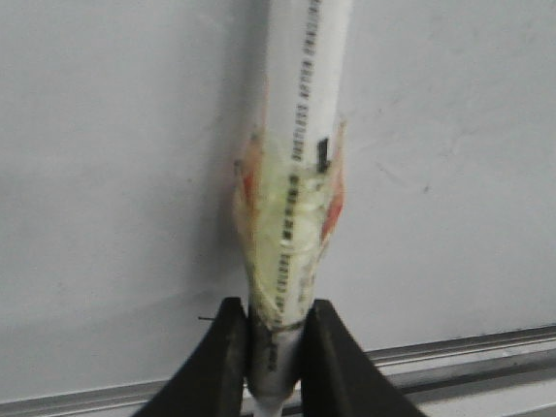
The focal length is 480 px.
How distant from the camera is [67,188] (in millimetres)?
114

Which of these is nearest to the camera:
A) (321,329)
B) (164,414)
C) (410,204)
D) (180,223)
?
(164,414)

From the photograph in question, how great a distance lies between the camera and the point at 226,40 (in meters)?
0.104

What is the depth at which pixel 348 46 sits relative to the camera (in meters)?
0.114

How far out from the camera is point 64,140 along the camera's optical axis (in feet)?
0.352

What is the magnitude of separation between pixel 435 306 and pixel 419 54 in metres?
0.101

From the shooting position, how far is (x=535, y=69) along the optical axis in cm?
13.3

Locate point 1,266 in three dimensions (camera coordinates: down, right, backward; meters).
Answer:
(0.014, -0.070, -0.122)

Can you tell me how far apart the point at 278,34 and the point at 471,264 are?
0.401 ft

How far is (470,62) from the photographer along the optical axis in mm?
126

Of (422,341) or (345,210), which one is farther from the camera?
(422,341)

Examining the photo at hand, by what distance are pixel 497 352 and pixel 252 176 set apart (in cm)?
16.1

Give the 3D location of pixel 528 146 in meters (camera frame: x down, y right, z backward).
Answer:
(-0.019, 0.077, -0.149)

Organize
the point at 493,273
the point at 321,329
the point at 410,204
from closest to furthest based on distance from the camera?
the point at 321,329 < the point at 410,204 < the point at 493,273

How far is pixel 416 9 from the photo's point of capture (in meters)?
0.114

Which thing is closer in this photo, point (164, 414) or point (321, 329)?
point (164, 414)

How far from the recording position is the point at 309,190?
0.327 feet

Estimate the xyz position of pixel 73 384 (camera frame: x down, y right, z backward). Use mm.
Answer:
(56, -65, -154)

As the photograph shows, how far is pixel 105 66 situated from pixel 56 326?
0.255 feet

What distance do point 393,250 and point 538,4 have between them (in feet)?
0.265

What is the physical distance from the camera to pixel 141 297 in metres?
0.139

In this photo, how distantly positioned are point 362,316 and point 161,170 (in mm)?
96

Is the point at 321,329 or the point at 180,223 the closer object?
the point at 321,329
